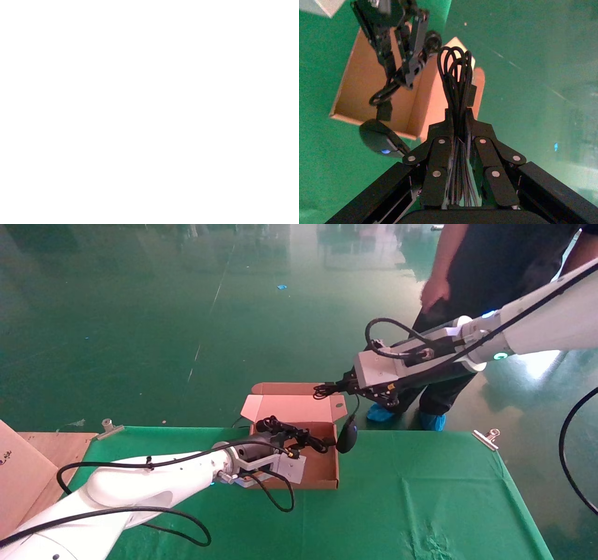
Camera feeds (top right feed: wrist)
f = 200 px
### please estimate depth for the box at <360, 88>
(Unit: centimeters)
42.0cm

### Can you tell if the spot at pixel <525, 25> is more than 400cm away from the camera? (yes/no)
no

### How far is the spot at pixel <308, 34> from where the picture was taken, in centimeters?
37.0cm

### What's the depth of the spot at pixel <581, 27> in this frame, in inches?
101.4in

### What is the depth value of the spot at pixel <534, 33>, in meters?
1.981m

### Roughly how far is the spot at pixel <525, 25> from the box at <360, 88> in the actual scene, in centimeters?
187.8cm

